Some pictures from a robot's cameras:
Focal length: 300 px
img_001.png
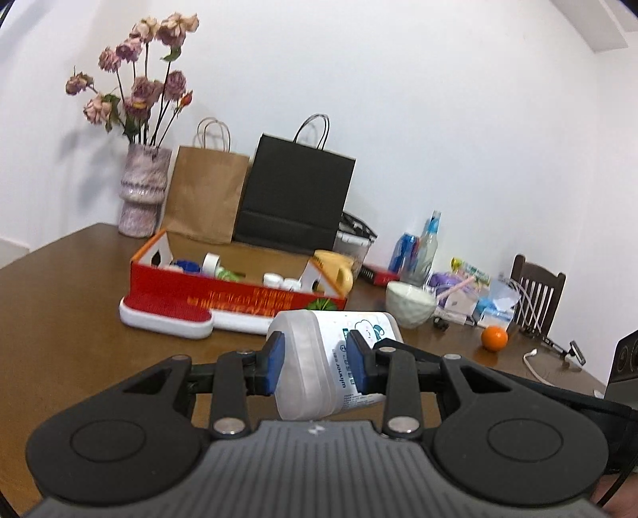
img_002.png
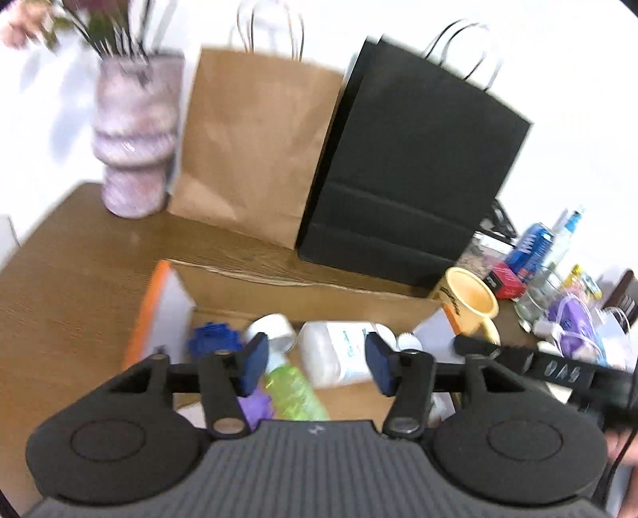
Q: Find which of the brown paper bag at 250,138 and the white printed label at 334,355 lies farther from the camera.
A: The brown paper bag.
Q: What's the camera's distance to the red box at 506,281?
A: About 21.1 inches.
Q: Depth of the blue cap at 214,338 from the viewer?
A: About 10.7 inches.
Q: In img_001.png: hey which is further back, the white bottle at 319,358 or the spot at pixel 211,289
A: The spot at pixel 211,289.
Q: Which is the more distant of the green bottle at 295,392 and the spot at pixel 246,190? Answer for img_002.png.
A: The spot at pixel 246,190.
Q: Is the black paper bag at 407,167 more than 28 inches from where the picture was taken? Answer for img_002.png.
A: No.
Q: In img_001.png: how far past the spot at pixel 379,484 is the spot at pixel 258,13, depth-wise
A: About 23.6 inches.
